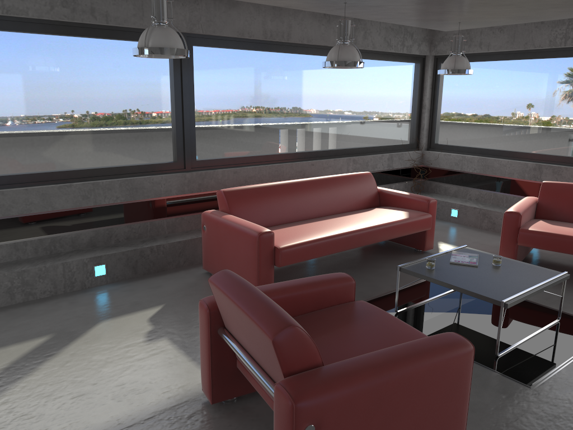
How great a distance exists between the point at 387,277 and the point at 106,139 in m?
3.22

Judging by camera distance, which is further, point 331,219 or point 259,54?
point 259,54

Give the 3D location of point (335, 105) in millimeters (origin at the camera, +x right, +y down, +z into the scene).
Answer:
(686, -1532, 6948)

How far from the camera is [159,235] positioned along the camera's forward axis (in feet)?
18.0

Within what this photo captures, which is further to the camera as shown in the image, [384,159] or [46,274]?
[384,159]

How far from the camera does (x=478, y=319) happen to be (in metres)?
4.20

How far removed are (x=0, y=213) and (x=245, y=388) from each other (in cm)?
294

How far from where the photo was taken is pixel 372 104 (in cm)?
741

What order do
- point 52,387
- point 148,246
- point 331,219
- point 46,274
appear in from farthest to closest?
point 331,219 → point 148,246 → point 46,274 → point 52,387

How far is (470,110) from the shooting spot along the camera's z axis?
757 centimetres

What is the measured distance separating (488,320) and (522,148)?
148 inches

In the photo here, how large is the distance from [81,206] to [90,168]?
0.41 meters

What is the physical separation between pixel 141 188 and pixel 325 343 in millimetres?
3227

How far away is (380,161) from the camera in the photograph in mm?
7531

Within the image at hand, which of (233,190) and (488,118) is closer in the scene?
(233,190)

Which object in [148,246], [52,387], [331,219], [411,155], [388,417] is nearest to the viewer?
[388,417]

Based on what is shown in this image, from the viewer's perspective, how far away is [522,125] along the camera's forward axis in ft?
22.9

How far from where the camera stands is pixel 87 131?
4.95 meters

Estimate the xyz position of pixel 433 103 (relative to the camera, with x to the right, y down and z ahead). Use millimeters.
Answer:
(2369, -1801, 8004)

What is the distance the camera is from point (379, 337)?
2771 millimetres

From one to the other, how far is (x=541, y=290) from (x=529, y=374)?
28.1 inches

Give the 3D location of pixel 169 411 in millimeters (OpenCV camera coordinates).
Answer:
(-694, 1160, 2936)

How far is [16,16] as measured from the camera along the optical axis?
169 inches
